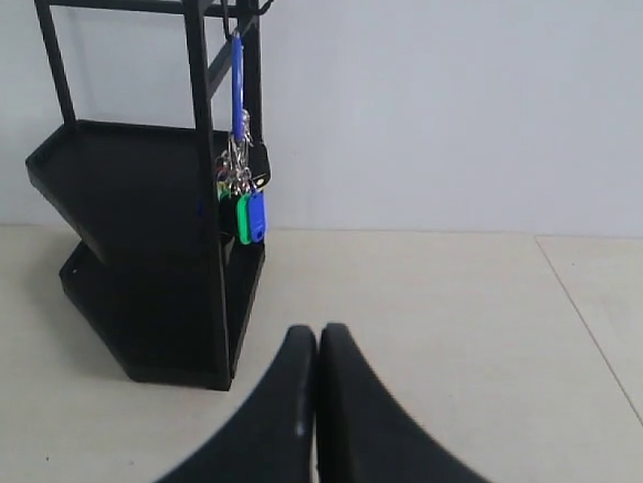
[request] Between the rack at (138,220) and point (334,254), how much farther out is the latter, in centimetres?
[reply] Something like 25.2 cm.
[request] Any idea how far the rack at (138,220) is from point (544,2), in centimetres?
[reply] Estimated: 48.9 cm.
[request] Would you say point (544,2) or point (461,206) is farther from the camera?
[reply] Point (461,206) is more distant.
